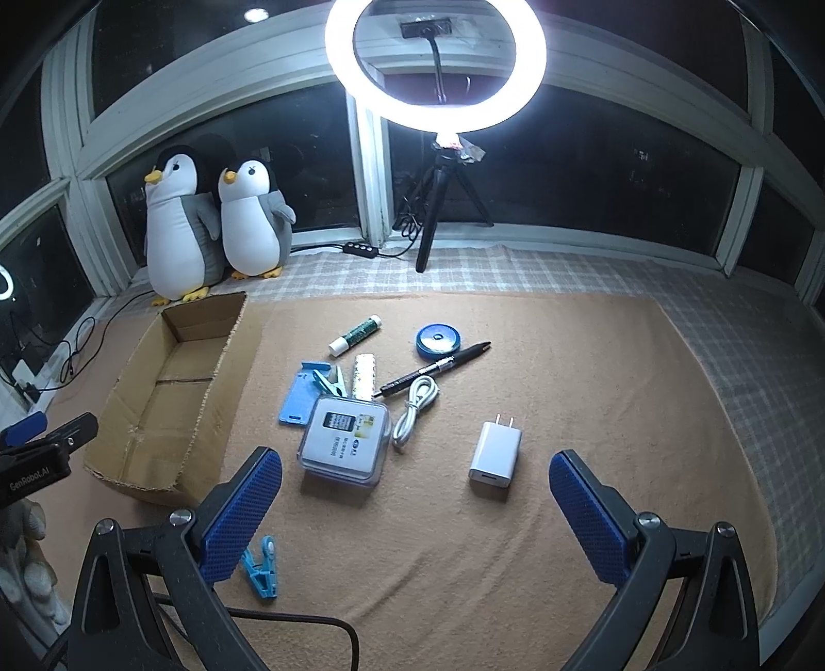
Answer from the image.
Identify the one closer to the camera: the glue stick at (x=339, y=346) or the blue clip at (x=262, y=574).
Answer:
the blue clip
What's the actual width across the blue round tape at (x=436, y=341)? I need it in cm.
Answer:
approx. 4.9 centimetres
